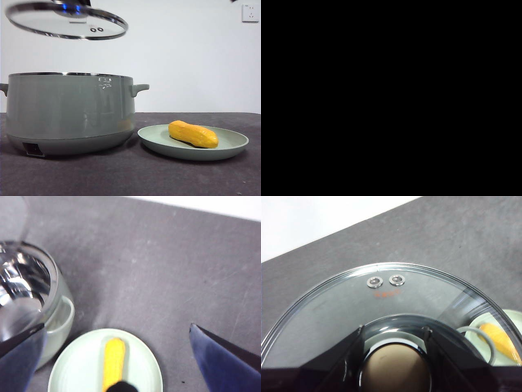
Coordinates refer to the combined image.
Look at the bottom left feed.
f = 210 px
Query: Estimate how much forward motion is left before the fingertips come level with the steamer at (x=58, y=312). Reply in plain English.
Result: 187 millimetres forward.
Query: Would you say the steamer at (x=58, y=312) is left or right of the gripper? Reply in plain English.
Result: The steamer at (x=58, y=312)? left.
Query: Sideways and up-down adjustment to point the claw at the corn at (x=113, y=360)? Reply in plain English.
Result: 8 millimetres to the left and 179 millimetres down should do it.
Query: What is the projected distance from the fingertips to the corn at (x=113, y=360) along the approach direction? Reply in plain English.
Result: Roughly 180 millimetres ahead of the tips.
